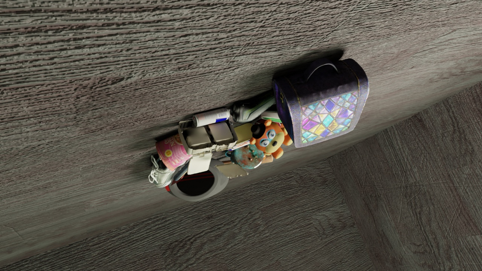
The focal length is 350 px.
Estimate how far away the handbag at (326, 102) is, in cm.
86.7
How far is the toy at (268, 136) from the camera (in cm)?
112.9
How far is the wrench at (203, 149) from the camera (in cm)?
109.9
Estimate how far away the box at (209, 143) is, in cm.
92.0
